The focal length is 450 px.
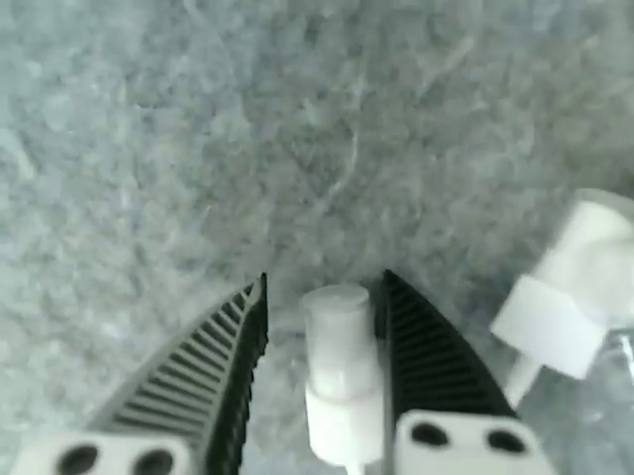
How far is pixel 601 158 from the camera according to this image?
10.9cm

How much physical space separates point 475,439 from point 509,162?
6.9 centimetres

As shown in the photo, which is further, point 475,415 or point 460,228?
point 460,228

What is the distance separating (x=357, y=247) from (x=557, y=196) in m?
0.052

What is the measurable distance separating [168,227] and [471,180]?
83 millimetres

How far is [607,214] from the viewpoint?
0.332 feet

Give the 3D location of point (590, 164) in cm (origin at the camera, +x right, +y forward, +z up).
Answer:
(6.7, 11.0, 1.9)

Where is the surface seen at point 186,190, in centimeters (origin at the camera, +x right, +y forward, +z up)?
(-3.5, 12.3, 1.4)

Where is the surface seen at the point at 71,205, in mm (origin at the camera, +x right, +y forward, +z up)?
(-68, 126, 10)

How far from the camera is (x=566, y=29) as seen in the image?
0.104 meters

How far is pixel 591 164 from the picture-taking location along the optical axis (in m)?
0.110

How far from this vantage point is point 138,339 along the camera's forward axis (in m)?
0.129

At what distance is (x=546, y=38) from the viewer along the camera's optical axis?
10.6 cm

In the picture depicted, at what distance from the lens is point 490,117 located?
0.112 m

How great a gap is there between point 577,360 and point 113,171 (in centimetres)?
12.7

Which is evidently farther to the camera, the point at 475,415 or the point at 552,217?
the point at 552,217

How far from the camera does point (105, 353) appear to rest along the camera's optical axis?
131 mm

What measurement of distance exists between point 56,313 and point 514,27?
144 millimetres

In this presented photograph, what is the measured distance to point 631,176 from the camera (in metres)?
0.109
